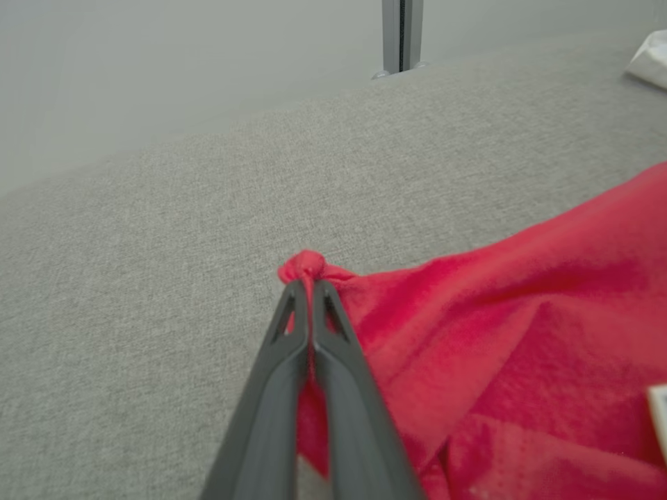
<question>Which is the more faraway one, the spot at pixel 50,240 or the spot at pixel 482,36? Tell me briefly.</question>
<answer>The spot at pixel 482,36 is more distant.</answer>
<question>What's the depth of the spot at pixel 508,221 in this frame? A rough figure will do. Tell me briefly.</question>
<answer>Depth: 14 centimeters.</answer>
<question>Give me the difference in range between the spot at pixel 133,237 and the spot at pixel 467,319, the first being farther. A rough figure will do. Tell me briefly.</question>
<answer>The spot at pixel 133,237 sits 7 centimeters further back.</answer>
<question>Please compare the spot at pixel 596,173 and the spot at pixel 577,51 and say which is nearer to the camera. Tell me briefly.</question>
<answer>The spot at pixel 596,173, it seems.</answer>
